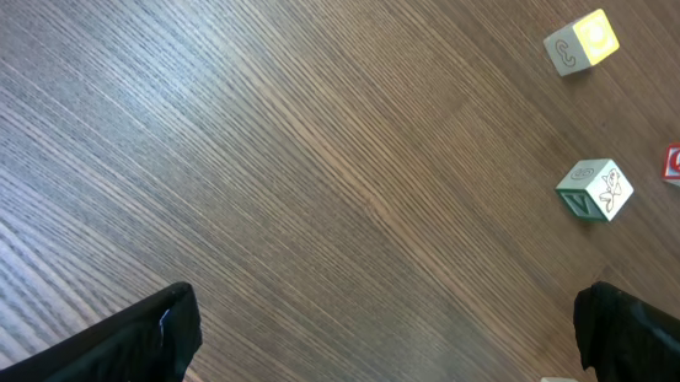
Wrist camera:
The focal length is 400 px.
Identify whether the green cube is left or right of the gripper in the image. Reply in plain English.
Answer: It's right for the green cube.
Along the gripper's axis, how far is the green cube ahead of the jaws? Reply in plain English.
Answer: 6.0 inches more.
